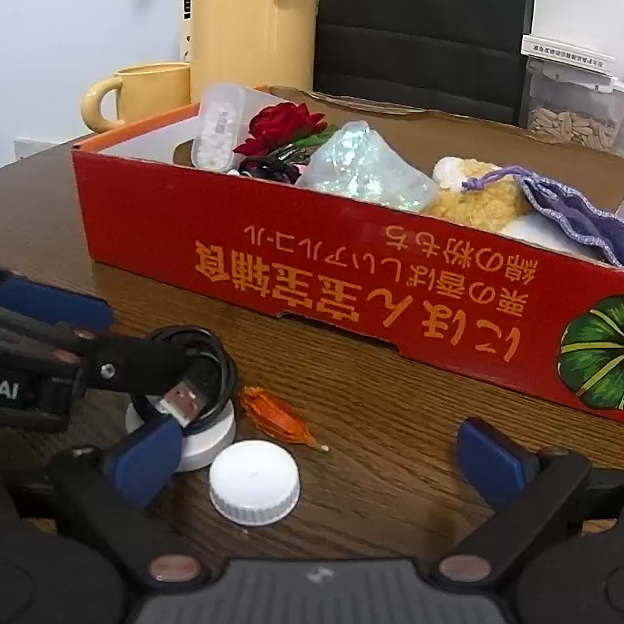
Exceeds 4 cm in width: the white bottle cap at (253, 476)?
No.
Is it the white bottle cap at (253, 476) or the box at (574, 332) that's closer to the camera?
The white bottle cap.
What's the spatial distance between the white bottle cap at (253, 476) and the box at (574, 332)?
13.0 cm.
